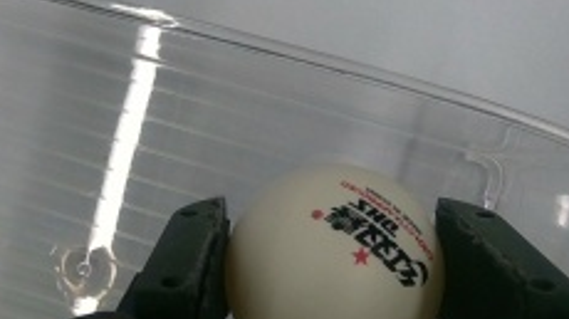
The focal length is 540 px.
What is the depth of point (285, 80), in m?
0.18
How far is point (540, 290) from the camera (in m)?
0.07
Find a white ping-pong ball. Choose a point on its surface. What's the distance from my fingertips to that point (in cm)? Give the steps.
Where the fingertips would meet: pixel (330, 243), depth ≈ 11.4 cm
White ping-pong ball: pixel (330, 275), depth ≈ 7.2 cm
Forward = object depth − fingertip depth = 7.2 − 11.4 = -4.2 cm
Right of the fingertips ≈ -0.4 cm
Down from the fingertips ≈ 0.2 cm
Distance = √(forward² + right² + down²) = √((-4.2)² + (-0.4)² + 0.2²) = 4.2 cm
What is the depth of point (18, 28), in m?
0.19
